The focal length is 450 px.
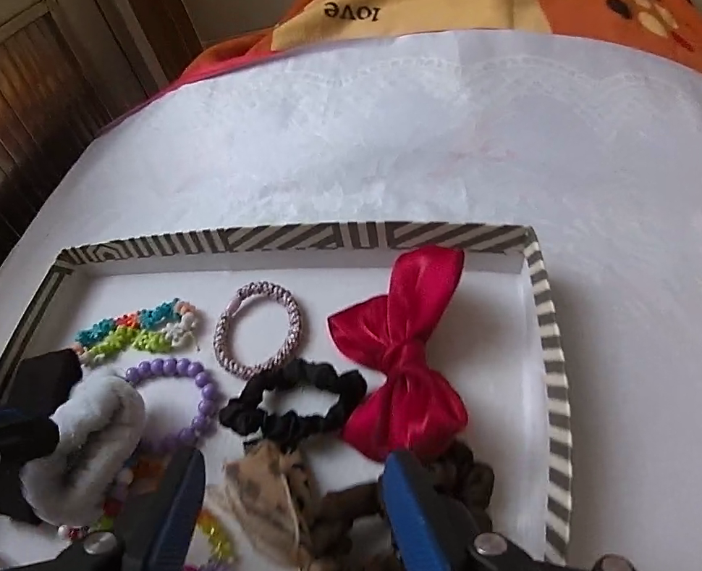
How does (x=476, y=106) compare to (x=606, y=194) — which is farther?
(x=476, y=106)

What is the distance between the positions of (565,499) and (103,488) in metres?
0.205

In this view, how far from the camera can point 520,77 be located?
0.992 feet

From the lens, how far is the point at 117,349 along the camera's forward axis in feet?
0.847

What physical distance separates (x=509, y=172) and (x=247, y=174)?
20.0 centimetres

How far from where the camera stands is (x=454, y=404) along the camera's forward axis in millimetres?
165

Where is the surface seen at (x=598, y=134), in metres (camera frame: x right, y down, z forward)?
(0.187, -0.117, 0.282)

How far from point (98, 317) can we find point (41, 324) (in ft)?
0.151

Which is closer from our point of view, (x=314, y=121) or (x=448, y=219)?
(x=448, y=219)

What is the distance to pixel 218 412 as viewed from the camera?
8.67 inches

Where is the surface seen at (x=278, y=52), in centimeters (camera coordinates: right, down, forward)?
(-6.0, -22.3, 37.6)

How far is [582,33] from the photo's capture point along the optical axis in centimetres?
30.3

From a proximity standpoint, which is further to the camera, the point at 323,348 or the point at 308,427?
the point at 323,348

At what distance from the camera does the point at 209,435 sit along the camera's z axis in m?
0.211

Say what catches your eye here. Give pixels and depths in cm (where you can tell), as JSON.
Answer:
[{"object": "red bow", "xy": [399, 355], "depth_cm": 20.3}, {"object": "rainbow strand", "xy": [218, 544]}, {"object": "black scrunchie", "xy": [292, 402], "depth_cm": 21.8}]

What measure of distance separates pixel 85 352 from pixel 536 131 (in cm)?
35.0

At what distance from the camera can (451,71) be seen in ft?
1.041

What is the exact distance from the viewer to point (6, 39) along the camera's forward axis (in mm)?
382
